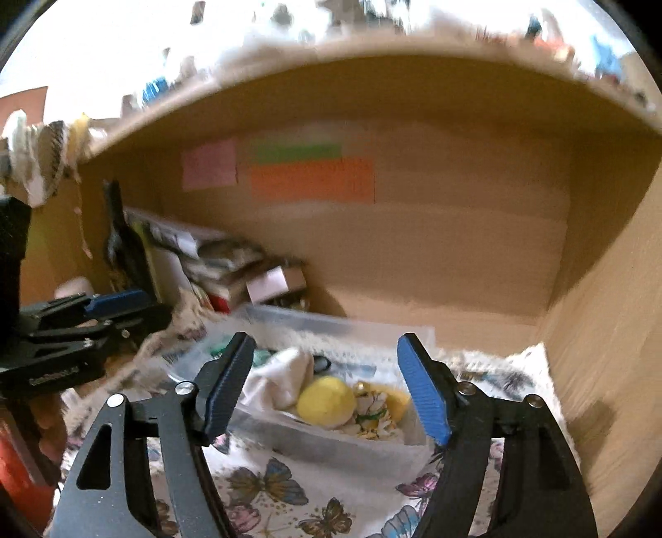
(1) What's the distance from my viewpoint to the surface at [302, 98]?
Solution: About 218 millimetres
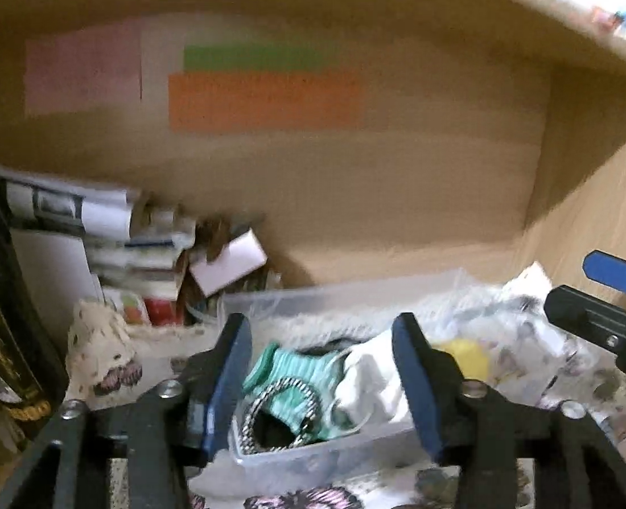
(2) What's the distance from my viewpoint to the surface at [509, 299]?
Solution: About 417 millimetres
